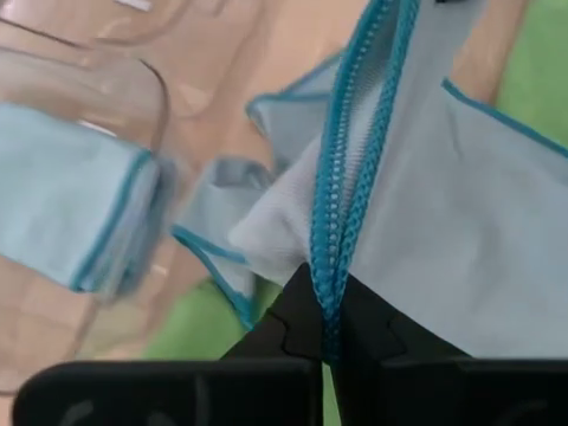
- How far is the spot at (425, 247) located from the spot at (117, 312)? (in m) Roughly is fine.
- roughly 0.22 metres
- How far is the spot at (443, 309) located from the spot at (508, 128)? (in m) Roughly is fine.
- roughly 0.14 metres
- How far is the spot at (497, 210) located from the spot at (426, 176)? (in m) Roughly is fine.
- roughly 0.05 metres
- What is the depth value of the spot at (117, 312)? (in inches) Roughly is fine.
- roughly 10 inches
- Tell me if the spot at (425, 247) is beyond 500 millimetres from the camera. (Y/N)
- N
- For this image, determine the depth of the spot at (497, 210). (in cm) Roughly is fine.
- roughly 26 centimetres
